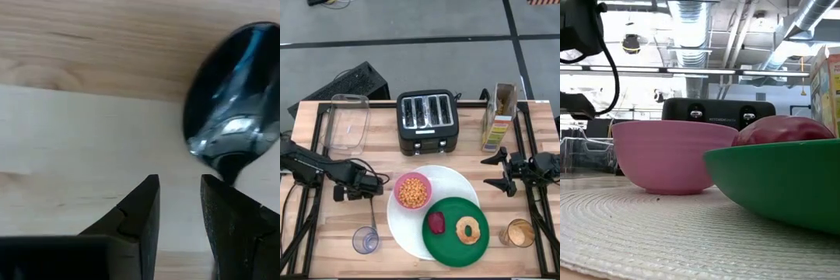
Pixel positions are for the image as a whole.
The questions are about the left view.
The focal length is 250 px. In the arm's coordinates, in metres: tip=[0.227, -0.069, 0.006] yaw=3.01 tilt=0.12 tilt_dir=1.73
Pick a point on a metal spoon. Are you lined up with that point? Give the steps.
Metal spoon: pixel (241, 93)
Spot straight below the gripper: (177, 167)
Error right in the image ≈ 0.023 m
Error up in the image ≈ 0.040 m
Image right, in the arm's axes = (cos(yaw), sin(yaw)) = (cos(3.01), sin(3.01)) = (-0.991, 0.131)
Image up, in the arm's axes = (-sin(yaw), cos(yaw)) = (-0.131, -0.991)
Move = error right × image right + error up × image up = 0.023 × (-0.991, 0.131) + 0.040 × (-0.131, -0.991) = (-0.028, -0.037) m
Target = tip + move = (0.227, -0.069) + (-0.028, -0.037) = (0.199, -0.106) m
Length of the move = √((-0.028)² + (-0.037)²) = 0.046 m
Lined up (within 0.02 m)? 0.046 ≥ 0.02, so no
